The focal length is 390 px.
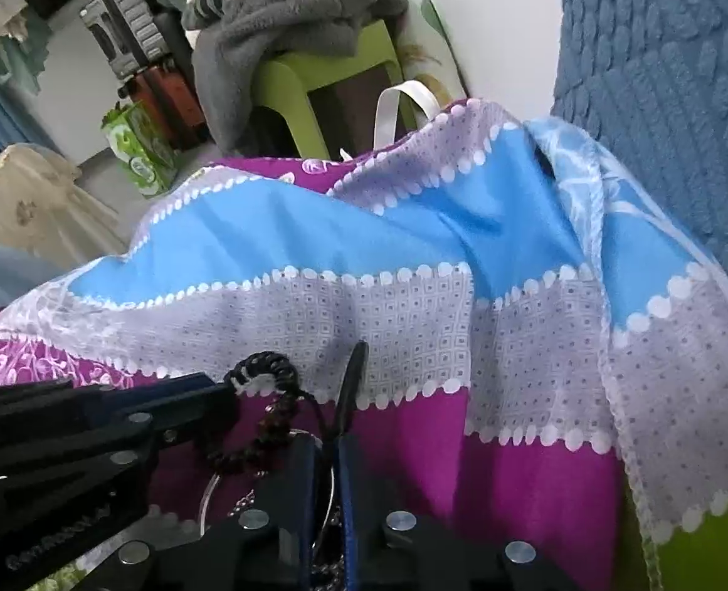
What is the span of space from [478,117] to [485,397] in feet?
0.39

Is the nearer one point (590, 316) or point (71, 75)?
point (590, 316)

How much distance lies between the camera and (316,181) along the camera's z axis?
0.23 meters

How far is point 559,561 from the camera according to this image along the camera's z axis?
7.6cm

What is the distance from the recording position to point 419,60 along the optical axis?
53.9 centimetres

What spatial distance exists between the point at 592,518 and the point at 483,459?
4.5cm

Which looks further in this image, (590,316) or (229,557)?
(590,316)

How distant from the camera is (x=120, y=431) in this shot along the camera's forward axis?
0.09 meters

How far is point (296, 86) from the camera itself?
0.46 meters

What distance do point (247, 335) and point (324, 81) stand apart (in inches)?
17.46

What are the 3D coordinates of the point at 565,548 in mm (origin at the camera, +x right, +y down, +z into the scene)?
(58, 65, 78)

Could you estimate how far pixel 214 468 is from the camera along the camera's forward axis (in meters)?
0.13

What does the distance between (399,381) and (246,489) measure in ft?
0.24

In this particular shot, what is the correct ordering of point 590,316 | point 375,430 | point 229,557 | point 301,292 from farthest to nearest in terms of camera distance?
point 301,292 > point 375,430 > point 590,316 > point 229,557

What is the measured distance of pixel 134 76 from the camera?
113.9 centimetres

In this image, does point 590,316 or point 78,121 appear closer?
point 590,316

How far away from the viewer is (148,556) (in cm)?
5.3

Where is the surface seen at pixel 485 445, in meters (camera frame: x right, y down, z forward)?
(0.042, 0.049, 0.119)

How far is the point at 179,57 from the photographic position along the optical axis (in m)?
1.09

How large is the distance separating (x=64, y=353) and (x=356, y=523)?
224 millimetres

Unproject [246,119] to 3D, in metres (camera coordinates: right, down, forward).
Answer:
(-0.162, -0.263, 0.504)

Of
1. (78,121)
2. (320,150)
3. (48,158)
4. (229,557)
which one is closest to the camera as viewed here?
(229,557)

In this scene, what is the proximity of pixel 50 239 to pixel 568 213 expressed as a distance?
0.89m
